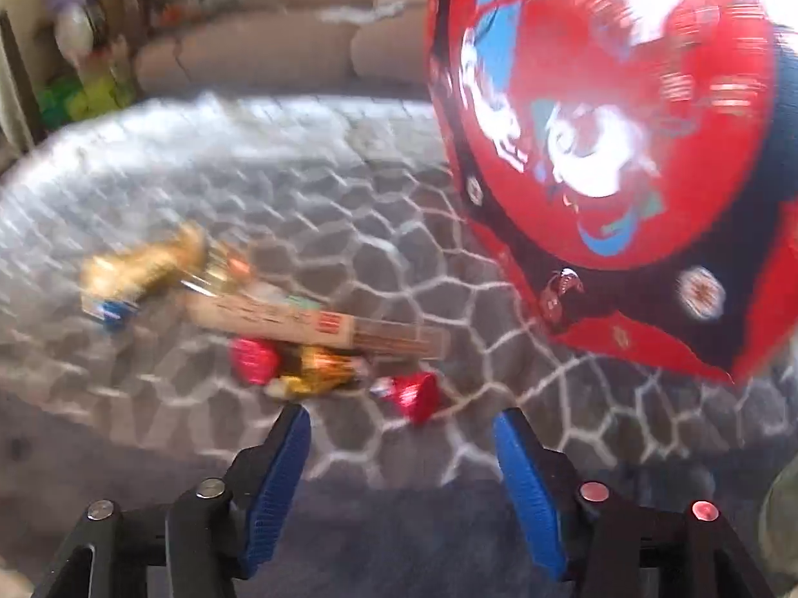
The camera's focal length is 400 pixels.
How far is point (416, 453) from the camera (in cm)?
15.1
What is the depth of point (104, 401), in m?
0.15
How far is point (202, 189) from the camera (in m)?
0.27
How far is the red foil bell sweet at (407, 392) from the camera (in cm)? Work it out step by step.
True span ≈ 1.8 cm
Edge pixels: (397, 406), (425, 371)
Span in the image = √((425 − 397)² + (406 − 371)²) = 45 px
Distance from the camera = focal length × true span / span in the image = 400 × 1.8 / 45 = 16.0 cm
